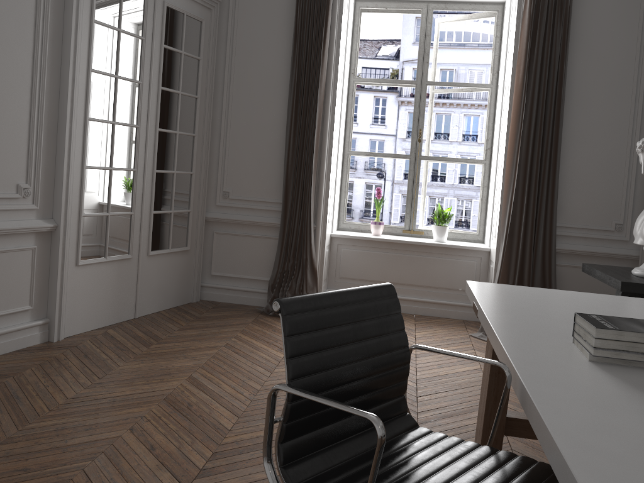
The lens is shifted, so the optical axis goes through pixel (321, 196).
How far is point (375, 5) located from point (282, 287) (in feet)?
9.54

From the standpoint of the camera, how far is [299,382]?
136 centimetres

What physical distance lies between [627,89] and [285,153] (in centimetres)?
290

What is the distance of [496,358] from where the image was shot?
7.86 ft

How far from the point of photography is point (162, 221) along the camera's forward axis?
460 centimetres

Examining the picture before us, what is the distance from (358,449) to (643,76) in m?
4.29

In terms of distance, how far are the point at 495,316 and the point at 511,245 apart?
8.74 feet

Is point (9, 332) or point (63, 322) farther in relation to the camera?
point (63, 322)

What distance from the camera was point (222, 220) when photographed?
16.7ft

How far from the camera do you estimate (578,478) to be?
964mm

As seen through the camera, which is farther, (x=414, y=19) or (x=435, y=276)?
(x=414, y=19)

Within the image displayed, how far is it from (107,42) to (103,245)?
1449mm

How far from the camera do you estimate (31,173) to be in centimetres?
350

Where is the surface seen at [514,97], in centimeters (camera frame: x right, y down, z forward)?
(160, -82, 461)

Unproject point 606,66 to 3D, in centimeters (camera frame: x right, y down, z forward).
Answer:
(235, -107, 459)

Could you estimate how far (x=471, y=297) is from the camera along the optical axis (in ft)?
8.54

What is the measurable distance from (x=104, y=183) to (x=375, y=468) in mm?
3402

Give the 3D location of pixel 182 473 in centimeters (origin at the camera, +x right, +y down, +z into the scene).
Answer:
(-56, 112, 223)

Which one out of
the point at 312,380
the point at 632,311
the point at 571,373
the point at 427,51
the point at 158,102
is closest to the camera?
the point at 312,380

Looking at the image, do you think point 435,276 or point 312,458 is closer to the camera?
point 312,458

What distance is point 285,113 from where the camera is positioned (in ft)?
16.5

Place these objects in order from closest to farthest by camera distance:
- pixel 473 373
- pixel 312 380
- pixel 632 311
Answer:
pixel 312 380, pixel 632 311, pixel 473 373

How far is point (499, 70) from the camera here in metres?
5.33
